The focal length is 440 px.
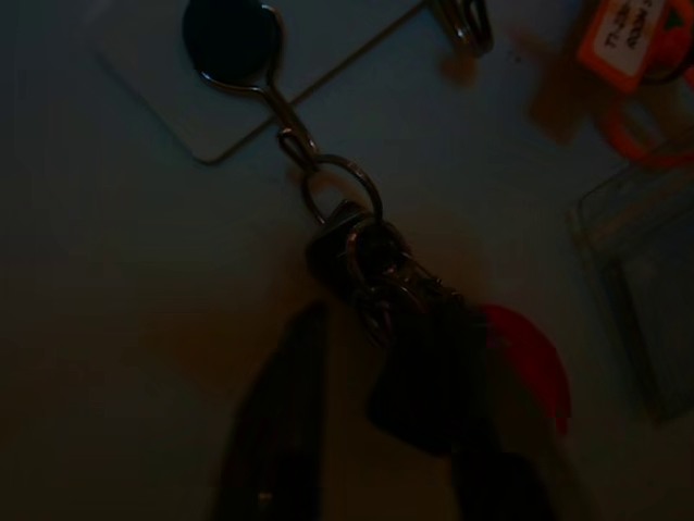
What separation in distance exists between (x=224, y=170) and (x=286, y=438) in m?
0.068

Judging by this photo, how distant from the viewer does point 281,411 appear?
0.242ft

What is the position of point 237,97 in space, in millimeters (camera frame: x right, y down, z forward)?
(-27, -40, 106)

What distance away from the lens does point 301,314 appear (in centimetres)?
9.4

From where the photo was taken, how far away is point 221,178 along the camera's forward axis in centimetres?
11.0

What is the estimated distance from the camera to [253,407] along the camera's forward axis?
7.7cm

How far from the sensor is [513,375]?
79mm

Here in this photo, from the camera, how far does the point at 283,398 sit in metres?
0.076

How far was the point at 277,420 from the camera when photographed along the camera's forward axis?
73mm

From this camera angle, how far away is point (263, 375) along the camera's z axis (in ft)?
0.272

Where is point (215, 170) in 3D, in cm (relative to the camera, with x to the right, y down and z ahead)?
(-3.3, -2.3, 11.0)

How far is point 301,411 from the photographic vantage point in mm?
75

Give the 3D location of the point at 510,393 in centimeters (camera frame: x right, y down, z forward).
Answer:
(2.8, 2.3, 7.5)
